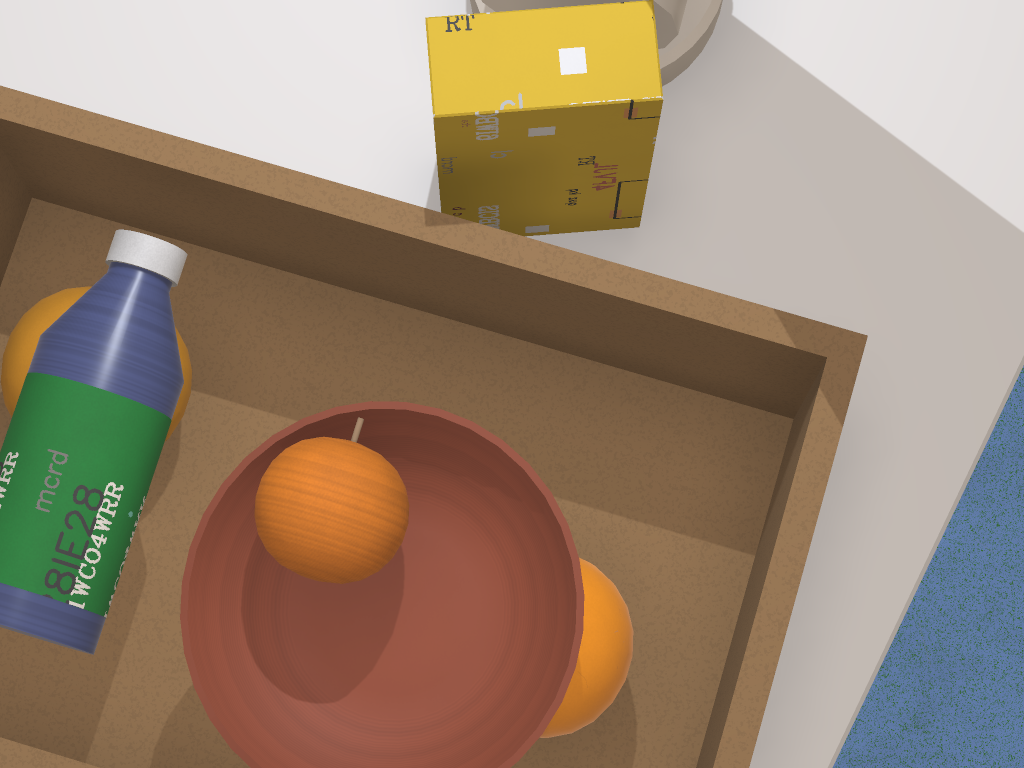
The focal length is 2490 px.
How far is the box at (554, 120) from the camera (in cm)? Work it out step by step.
Physical size ≈ 8.7 cm
Edges: (434, 130), (660, 112)
Apparent size = √((660 − 434)² + (130 − 112)²) = 227 px
Distance from the camera = focal length × physical size ÷ apparent size = 2490 × 8.7 ÷ 227 = 95.4 cm
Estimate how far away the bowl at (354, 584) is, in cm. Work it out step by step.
Physical size ≈ 15.9 cm
Edges: (182, 584), (582, 584)
Apparent size = 582 − 182 = 400 px
Distance from the camera = focal length × physical size ÷ apparent size = 2490 × 15.9 ÷ 400 = 99.0 cm
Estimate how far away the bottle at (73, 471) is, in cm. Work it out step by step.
Physical size ≈ 16.3 cm
Edges: (20, 632), (152, 237)
Apparent size = √((152 − 20)² + (632 − 237)²) = 416 px
Distance from the camera = focal length × physical size ÷ apparent size = 2490 × 16.3 ÷ 416 = 97.6 cm
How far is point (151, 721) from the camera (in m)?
1.063
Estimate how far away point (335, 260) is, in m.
1.062
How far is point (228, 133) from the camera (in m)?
1.125
